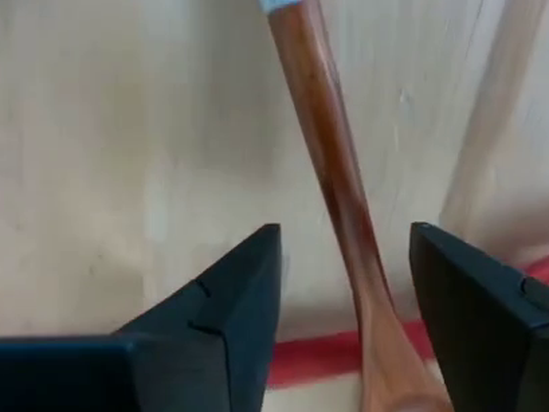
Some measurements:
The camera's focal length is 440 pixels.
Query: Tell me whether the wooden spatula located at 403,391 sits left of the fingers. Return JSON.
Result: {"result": false}
